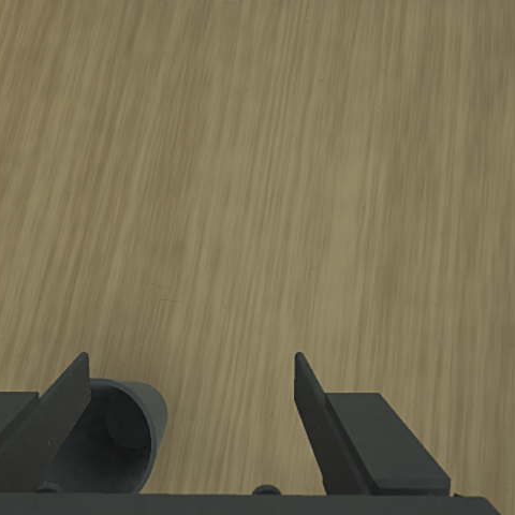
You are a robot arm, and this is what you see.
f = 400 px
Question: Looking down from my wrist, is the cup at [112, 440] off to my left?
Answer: yes

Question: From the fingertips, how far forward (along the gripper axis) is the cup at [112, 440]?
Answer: 15.3 cm

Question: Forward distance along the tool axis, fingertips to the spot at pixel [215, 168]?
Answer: 22.6 cm

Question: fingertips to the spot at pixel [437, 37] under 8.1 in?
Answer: no

